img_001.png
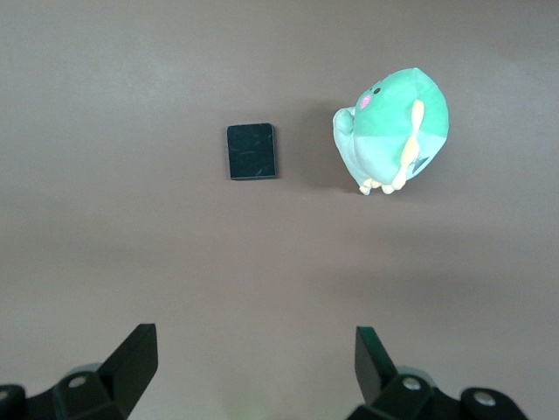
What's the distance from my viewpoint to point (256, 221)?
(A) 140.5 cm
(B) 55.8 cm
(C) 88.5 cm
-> B
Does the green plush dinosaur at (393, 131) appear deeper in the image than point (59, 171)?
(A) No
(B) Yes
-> A
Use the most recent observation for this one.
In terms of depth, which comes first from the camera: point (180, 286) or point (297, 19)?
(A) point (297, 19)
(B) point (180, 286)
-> A
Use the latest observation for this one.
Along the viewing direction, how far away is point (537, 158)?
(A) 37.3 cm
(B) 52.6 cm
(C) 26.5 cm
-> B
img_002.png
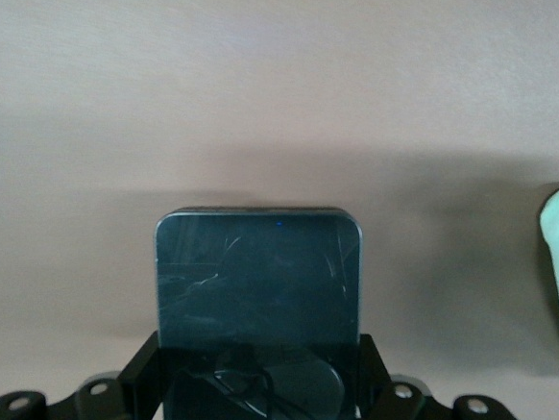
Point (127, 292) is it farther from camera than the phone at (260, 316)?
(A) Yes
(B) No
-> A
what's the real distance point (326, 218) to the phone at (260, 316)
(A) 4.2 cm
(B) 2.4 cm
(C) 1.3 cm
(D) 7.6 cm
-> A
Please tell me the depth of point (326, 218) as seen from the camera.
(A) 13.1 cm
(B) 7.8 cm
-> A
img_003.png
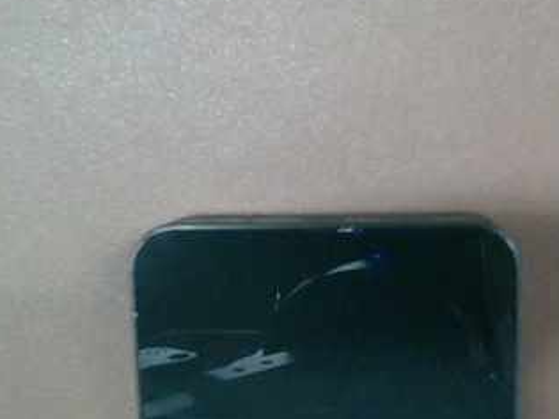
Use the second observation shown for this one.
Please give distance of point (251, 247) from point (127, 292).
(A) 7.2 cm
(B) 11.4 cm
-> B
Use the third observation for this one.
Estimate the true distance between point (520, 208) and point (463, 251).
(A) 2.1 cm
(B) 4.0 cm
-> A
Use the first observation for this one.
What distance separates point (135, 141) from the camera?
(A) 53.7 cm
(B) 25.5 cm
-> A
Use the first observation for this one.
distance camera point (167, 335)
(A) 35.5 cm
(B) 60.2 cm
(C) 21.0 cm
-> B
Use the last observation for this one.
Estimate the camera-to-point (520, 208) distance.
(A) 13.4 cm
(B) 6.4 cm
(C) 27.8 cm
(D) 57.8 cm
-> A
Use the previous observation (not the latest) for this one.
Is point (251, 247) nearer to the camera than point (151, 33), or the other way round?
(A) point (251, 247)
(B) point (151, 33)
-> A
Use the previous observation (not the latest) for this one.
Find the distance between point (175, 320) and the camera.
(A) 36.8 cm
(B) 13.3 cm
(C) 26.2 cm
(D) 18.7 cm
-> B
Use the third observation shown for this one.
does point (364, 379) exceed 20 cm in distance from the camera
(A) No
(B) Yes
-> A
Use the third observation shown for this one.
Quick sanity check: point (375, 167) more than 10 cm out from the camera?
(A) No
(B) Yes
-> B
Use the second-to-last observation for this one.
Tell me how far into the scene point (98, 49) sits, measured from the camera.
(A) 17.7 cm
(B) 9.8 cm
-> A
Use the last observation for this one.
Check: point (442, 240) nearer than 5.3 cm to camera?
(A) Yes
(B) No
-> B
